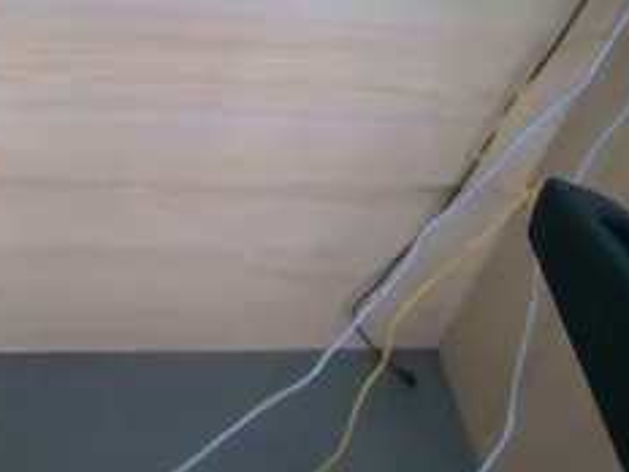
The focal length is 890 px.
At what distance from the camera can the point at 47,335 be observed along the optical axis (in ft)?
3.95

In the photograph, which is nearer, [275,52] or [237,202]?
[275,52]

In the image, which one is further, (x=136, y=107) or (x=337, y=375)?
(x=337, y=375)

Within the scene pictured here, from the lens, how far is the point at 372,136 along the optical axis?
108.4 centimetres

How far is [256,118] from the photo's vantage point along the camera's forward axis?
1022mm

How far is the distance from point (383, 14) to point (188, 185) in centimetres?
29.0

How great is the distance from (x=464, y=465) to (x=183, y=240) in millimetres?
496

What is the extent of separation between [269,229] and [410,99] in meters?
0.24

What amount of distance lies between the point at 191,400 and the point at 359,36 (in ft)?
1.79

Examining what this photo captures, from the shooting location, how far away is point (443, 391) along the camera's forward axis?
4.451 feet

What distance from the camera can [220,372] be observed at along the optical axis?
127.9 cm

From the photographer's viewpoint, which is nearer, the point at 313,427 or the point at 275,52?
the point at 275,52

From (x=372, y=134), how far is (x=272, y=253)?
21.1 cm

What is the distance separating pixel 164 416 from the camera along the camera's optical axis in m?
1.21

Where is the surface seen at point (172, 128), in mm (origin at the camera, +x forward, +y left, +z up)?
(1006, 156, 115)

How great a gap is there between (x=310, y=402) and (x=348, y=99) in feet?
1.50

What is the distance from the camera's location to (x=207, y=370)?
127.7 cm

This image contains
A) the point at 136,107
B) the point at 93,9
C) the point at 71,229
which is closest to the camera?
the point at 93,9

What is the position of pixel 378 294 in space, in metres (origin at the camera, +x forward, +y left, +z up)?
(1.289, -0.082, -0.083)

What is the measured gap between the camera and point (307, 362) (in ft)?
4.36

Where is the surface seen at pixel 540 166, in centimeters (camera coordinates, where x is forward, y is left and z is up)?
(116.7, -26.1, 7.9)

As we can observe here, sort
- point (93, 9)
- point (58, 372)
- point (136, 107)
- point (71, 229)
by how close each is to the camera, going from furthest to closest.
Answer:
point (58, 372) > point (71, 229) > point (136, 107) > point (93, 9)

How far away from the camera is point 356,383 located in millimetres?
1325
